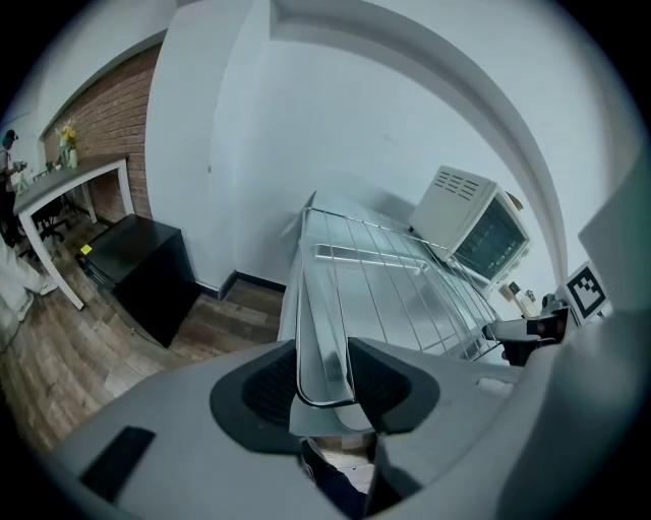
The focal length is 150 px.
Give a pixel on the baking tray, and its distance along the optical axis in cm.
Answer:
(315, 306), 14.9 cm

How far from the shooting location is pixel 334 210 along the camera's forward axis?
416mm

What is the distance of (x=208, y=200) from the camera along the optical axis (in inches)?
19.72

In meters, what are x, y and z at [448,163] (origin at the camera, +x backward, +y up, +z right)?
(-0.505, 0.432, 0.539)

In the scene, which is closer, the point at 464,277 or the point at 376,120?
the point at 464,277

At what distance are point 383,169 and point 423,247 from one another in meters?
0.362

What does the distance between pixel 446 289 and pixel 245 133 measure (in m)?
0.874

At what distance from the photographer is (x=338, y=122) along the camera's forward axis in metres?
0.469

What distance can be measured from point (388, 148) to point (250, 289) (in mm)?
1089

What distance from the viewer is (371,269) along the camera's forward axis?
0.816 ft

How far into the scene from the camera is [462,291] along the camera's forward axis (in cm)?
31.8

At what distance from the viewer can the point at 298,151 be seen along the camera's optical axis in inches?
21.43

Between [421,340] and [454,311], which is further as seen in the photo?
[454,311]

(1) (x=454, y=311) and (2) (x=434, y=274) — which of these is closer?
(1) (x=454, y=311)

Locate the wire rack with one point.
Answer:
[375,289]

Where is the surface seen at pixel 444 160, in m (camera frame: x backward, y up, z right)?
(-0.503, 0.435, 0.515)

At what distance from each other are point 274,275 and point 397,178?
0.856 metres

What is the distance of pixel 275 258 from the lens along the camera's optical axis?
861 millimetres

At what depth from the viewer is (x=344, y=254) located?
23.9 cm
